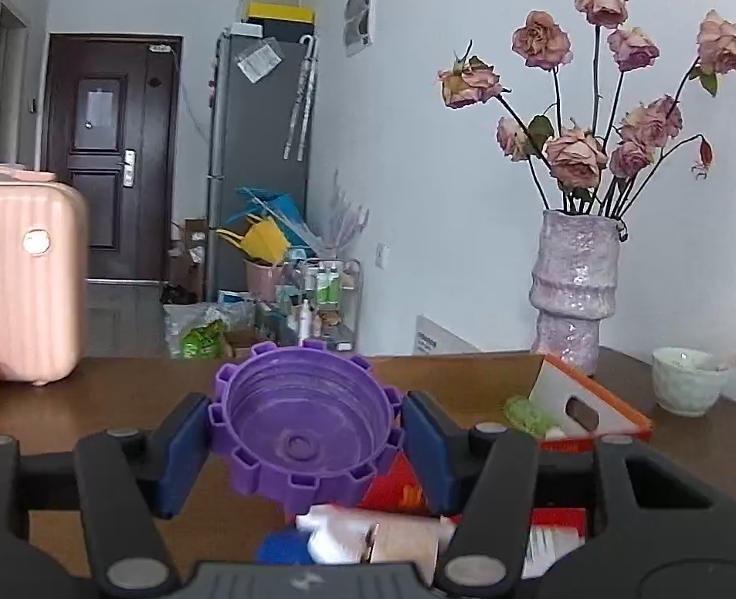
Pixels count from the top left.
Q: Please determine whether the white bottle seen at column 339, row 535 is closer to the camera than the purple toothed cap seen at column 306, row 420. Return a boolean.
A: false
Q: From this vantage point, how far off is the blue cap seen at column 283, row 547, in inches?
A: 14.2in
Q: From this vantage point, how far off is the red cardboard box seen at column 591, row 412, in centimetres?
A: 56.2cm
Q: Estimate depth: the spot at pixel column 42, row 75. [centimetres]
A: 400.0cm
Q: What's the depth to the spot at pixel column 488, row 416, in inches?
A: 25.7in
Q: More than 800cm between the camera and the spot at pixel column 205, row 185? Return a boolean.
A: false
